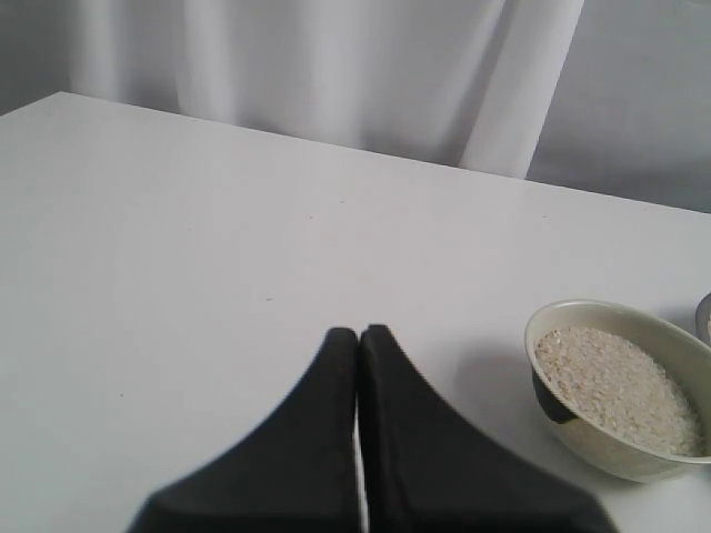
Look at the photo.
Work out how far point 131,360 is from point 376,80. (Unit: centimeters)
45.1cm
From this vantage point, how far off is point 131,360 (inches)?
13.8in
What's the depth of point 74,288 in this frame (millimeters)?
403mm
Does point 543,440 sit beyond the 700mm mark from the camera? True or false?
false
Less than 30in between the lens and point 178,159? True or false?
true
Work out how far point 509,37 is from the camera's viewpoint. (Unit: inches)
23.6in
